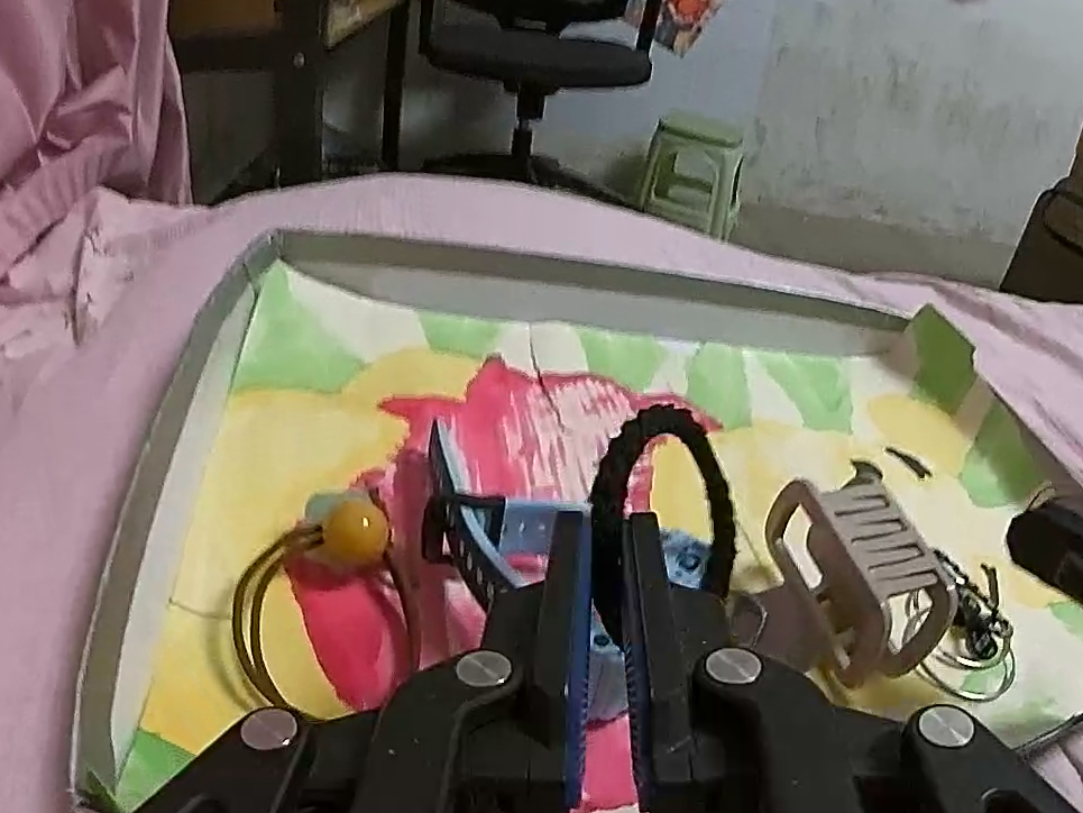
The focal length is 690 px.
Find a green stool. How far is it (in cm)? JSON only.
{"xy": [698, 160], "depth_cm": 178.7}
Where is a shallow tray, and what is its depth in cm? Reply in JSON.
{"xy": [165, 429], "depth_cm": 16.4}
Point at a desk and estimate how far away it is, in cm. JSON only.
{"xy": [277, 2], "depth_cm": 67.9}
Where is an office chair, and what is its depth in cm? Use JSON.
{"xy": [547, 2], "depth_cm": 155.7}
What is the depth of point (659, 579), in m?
0.096
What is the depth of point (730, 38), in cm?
186.4
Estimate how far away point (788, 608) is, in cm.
18.9
